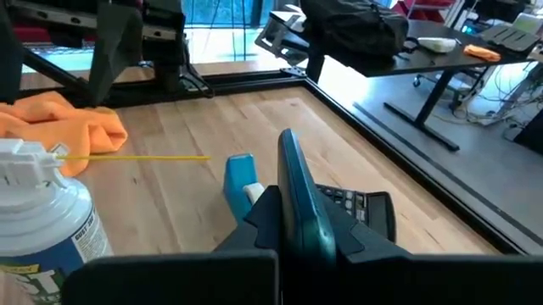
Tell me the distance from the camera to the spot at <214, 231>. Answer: I'd estimate 38.4 cm.
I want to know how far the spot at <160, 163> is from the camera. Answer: About 46.7 cm.
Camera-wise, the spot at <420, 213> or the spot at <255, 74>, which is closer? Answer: It's the spot at <420, 213>.
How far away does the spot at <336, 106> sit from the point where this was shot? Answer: Maybe 70.6 cm.
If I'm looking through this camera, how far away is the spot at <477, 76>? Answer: Approximately 292.6 cm.
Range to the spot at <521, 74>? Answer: It's roughly 271.1 cm from the lens.
